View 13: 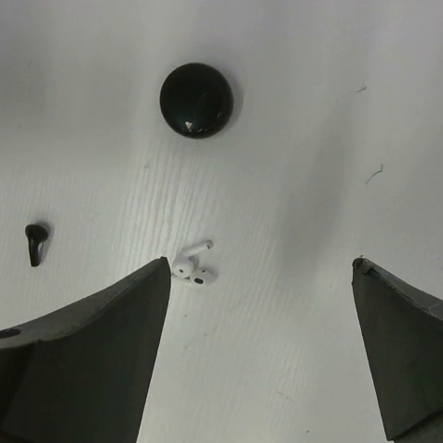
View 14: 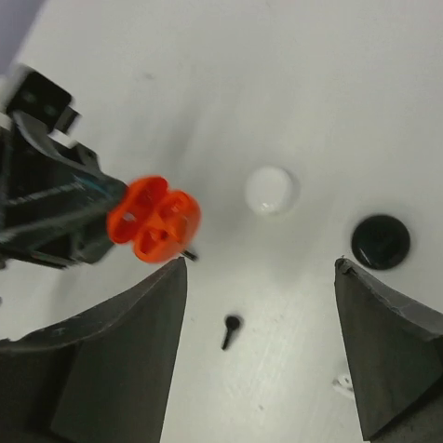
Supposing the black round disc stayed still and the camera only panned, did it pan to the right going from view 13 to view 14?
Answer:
no
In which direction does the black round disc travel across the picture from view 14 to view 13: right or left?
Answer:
left
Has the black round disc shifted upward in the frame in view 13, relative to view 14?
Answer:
yes
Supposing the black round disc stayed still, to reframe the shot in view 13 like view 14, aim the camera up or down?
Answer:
up
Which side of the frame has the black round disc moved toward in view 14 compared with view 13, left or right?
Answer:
right
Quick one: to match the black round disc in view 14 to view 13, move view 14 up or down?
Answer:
up
